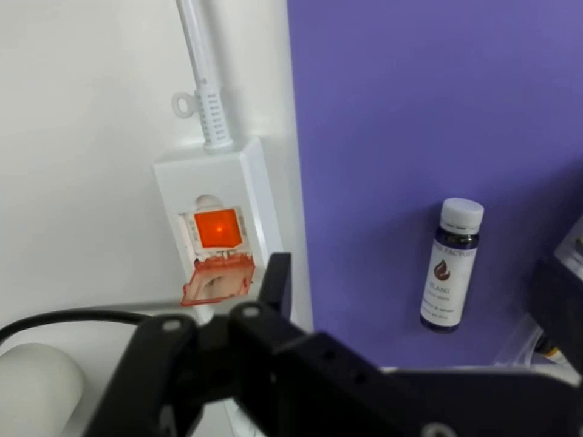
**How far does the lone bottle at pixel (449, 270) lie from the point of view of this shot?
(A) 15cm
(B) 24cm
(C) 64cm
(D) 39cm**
(B)

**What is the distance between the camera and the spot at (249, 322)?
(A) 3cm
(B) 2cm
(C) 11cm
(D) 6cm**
(C)

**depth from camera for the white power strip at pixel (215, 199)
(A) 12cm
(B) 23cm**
(B)

